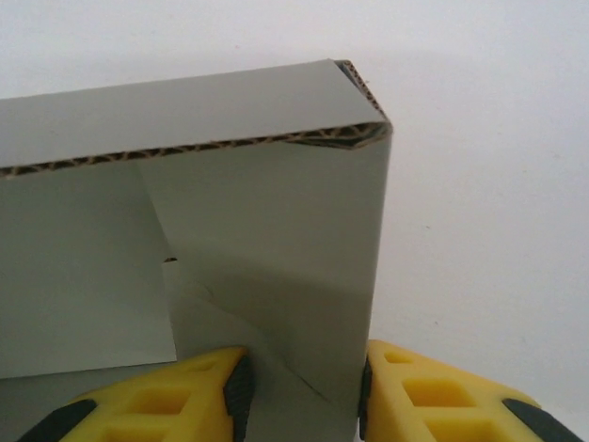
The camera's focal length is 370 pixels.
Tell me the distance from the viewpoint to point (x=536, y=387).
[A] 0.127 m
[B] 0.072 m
[A] 0.127 m

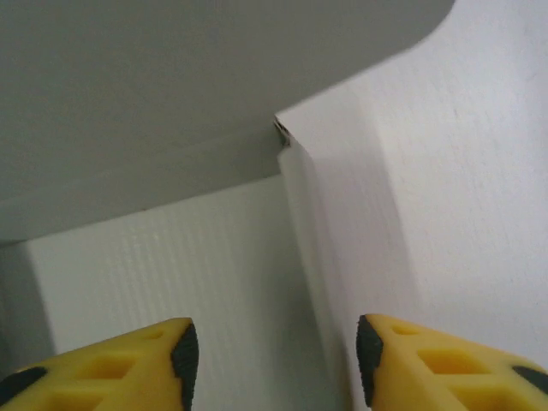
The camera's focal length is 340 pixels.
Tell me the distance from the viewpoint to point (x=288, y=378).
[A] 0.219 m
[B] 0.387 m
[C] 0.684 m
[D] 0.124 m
[D] 0.124 m

